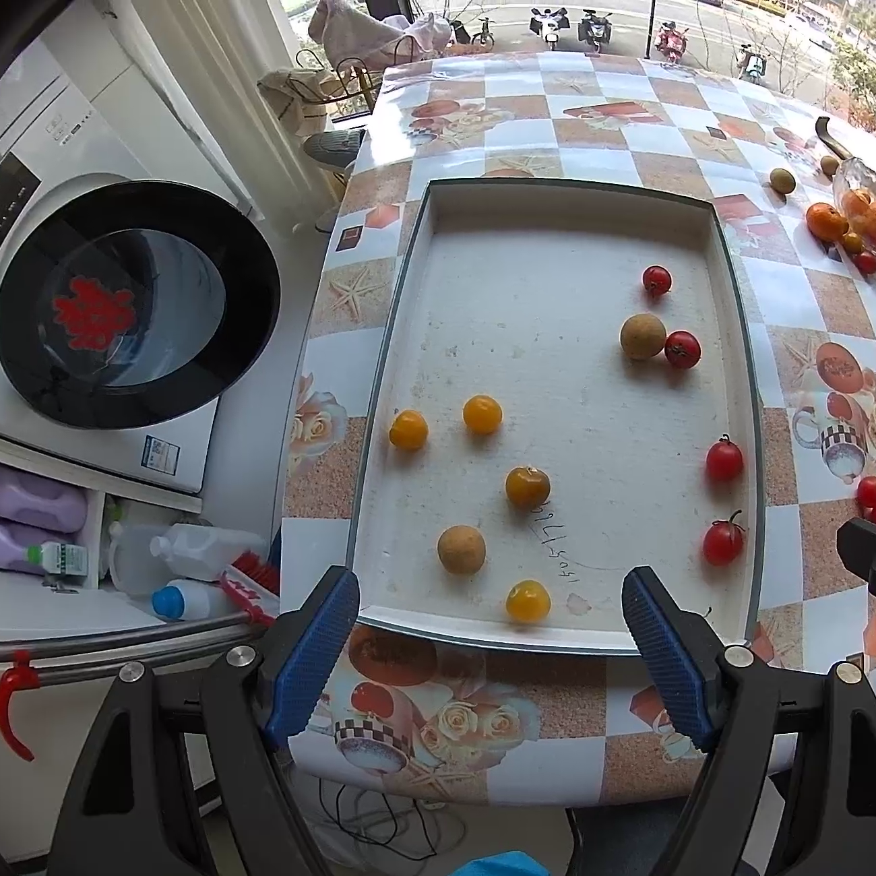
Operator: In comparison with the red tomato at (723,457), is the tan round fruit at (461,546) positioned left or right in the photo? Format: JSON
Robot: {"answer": "left"}
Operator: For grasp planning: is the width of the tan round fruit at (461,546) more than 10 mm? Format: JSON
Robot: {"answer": true}
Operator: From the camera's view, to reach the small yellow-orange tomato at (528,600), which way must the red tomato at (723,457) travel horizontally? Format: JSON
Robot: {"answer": "left"}
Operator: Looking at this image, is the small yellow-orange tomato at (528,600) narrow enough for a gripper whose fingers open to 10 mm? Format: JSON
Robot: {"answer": false}
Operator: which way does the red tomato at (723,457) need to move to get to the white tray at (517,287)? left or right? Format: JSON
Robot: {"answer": "left"}
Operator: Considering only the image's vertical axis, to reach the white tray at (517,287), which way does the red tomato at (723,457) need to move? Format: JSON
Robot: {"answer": "up"}
